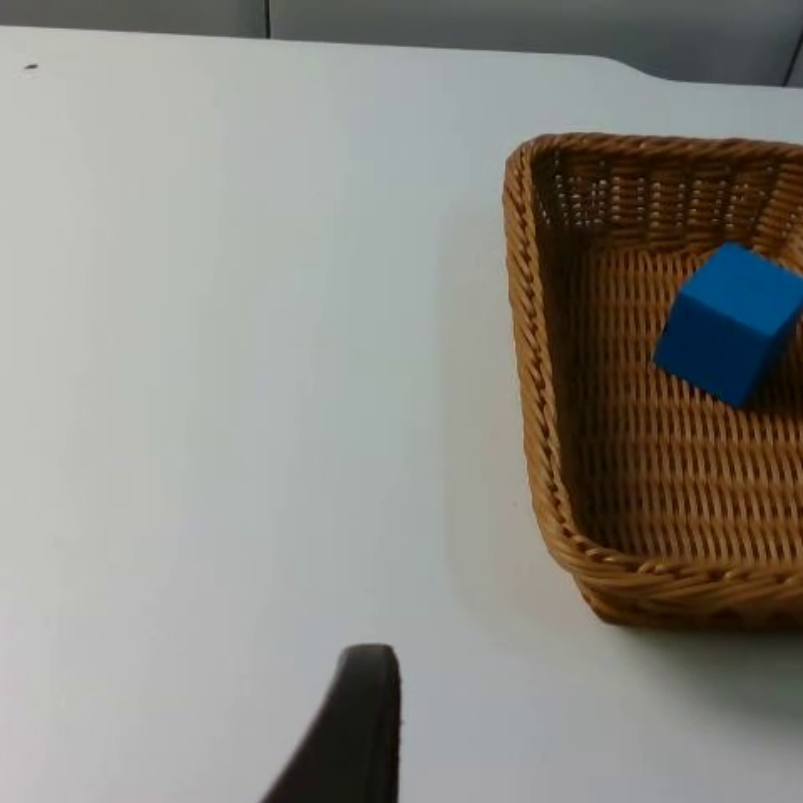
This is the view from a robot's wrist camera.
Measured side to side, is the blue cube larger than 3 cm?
Yes

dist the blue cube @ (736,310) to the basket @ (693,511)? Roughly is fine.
Approximately 10 cm

